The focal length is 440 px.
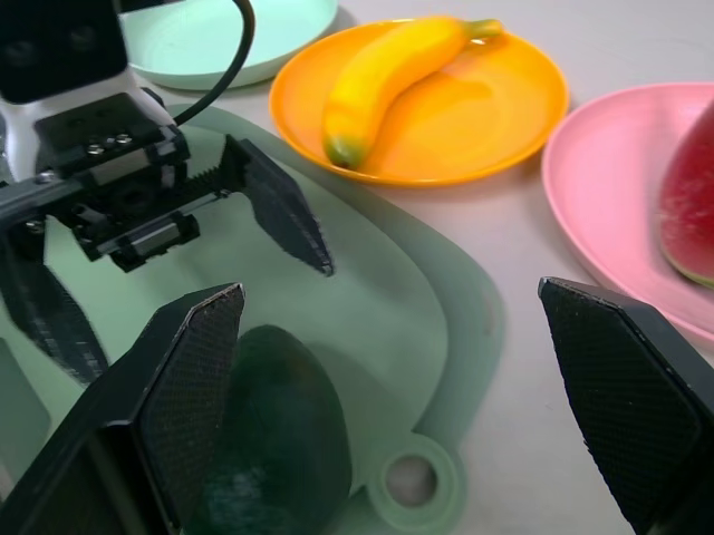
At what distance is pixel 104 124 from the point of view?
0.152m

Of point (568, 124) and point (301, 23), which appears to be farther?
point (301, 23)

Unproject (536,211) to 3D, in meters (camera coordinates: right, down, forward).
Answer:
(0.101, -0.030, 0.243)

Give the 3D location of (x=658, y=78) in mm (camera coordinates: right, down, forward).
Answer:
(214, -131, 305)

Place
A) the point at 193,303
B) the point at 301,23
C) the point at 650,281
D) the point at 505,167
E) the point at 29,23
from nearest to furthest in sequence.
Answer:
the point at 193,303
the point at 29,23
the point at 650,281
the point at 505,167
the point at 301,23

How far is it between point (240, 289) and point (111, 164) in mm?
89

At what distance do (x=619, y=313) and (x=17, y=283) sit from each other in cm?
16.1

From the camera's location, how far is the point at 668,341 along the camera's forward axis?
67 mm

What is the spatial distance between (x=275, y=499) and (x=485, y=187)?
0.656 ft

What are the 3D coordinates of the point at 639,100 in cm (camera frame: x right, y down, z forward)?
(18.0, -10.3, 27.3)

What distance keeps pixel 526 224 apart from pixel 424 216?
5.5 centimetres

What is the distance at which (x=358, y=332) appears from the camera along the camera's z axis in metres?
0.205

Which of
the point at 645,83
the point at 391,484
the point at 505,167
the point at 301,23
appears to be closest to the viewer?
the point at 391,484

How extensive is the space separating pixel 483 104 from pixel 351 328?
0.191m

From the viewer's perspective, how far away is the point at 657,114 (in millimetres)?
270

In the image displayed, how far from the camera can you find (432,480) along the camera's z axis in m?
0.165

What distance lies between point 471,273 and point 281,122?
0.518 ft

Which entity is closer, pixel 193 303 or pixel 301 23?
pixel 193 303

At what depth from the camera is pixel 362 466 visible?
0.169 meters

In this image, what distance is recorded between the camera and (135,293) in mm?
227

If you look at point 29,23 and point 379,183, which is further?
point 379,183

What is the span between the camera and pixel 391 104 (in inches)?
11.59

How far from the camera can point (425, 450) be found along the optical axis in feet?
0.560
